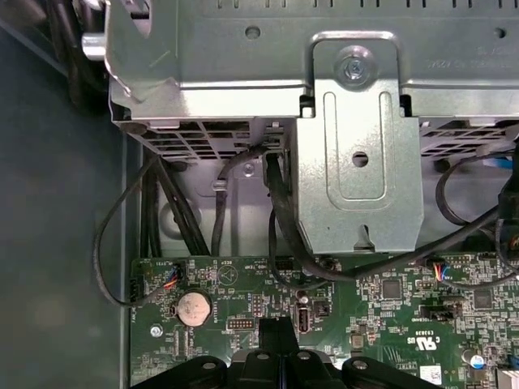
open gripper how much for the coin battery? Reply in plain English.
Around 0.020 m, I'd say.
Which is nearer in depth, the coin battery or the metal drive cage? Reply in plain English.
The metal drive cage is closest.
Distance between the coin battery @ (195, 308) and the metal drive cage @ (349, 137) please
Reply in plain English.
Roughly 0.134 m.
